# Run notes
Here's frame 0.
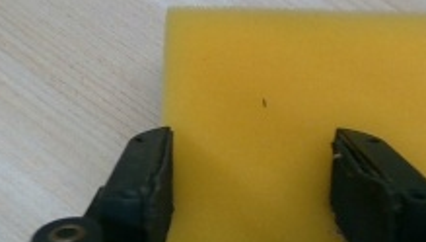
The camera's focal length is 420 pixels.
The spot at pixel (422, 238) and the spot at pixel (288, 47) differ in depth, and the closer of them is the spot at pixel (422, 238).
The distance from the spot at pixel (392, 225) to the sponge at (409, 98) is 57 millimetres.
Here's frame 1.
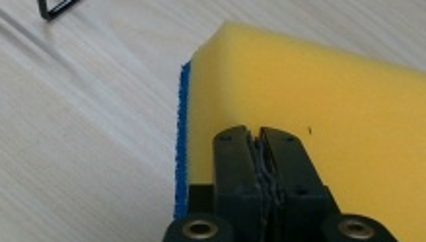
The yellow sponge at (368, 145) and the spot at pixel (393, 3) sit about 205 millimetres from each other.
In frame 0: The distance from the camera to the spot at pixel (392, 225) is 69 millimetres.
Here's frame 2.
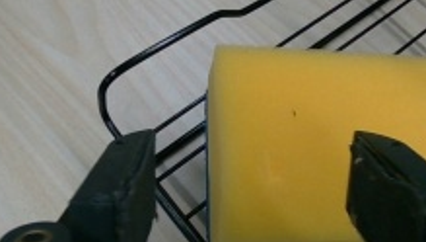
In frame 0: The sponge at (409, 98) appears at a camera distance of 116 millimetres.
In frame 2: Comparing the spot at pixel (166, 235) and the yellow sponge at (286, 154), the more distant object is the spot at pixel (166, 235).
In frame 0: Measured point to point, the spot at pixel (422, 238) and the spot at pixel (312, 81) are 58 millimetres apart.
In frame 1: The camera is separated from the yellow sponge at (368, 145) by 143 millimetres.
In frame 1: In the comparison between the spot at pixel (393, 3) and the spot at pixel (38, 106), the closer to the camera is the spot at pixel (38, 106).
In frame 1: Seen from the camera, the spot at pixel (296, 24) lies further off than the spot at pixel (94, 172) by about 73 millimetres.
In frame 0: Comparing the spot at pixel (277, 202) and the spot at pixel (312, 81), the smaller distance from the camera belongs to the spot at pixel (277, 202).
